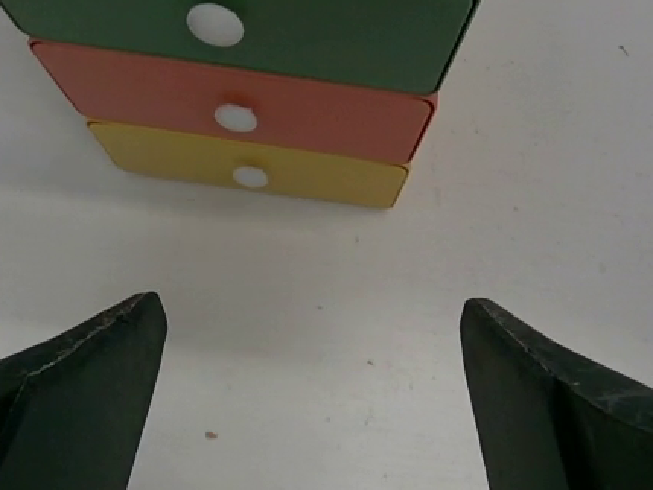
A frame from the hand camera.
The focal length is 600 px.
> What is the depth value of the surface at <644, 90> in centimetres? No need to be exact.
Estimated at 44 cm.
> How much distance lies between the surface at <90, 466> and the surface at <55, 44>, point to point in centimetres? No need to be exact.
I'd say 22 cm.
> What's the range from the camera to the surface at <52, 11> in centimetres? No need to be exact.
It's about 24 cm away.
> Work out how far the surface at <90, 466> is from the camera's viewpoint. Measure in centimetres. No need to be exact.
Its depth is about 11 cm.
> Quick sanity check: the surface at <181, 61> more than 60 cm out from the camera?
no
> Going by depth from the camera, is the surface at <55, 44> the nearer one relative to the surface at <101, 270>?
yes
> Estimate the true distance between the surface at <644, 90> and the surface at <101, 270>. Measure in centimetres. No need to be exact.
It's about 41 cm.
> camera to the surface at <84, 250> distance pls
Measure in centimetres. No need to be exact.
The camera is 39 cm from the surface at <84, 250>.
